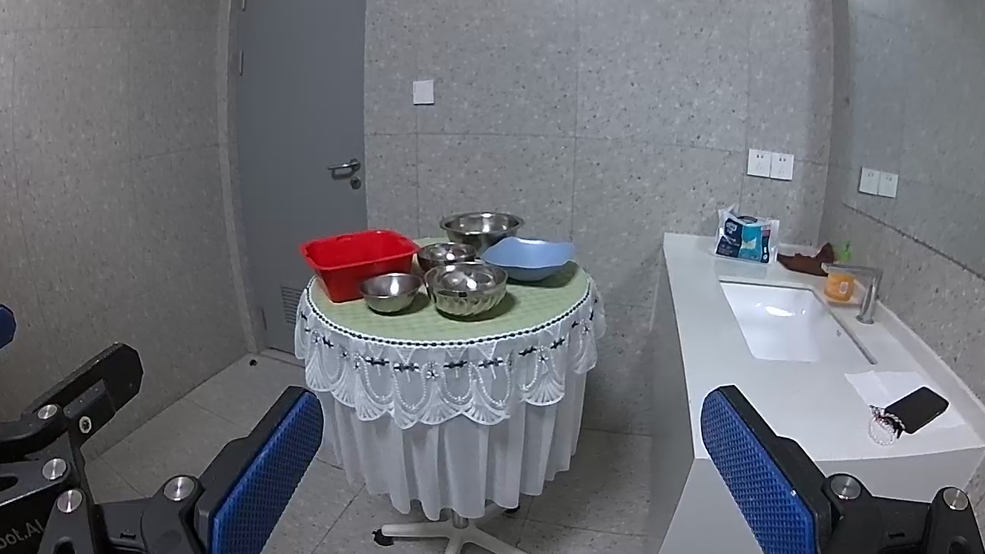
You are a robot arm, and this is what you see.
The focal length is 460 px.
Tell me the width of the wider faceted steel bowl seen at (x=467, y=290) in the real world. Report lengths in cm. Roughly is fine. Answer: 16 cm
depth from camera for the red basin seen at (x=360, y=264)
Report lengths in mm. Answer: 1038 mm
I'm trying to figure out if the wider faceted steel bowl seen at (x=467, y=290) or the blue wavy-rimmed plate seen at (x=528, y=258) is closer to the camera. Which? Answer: The wider faceted steel bowl
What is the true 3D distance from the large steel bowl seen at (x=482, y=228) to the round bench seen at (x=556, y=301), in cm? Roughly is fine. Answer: 46 cm
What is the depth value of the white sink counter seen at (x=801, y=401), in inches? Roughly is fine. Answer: 32 in
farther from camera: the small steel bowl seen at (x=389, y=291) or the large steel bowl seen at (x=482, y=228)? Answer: The large steel bowl
